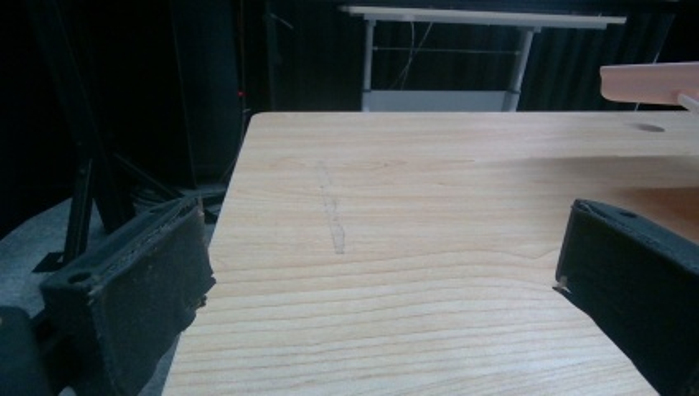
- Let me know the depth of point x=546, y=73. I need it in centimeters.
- 143 centimeters
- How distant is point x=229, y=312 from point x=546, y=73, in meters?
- 1.61 meters
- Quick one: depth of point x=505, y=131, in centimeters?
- 45 centimeters
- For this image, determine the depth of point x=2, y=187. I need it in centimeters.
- 109 centimeters
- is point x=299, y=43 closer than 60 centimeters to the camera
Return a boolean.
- False
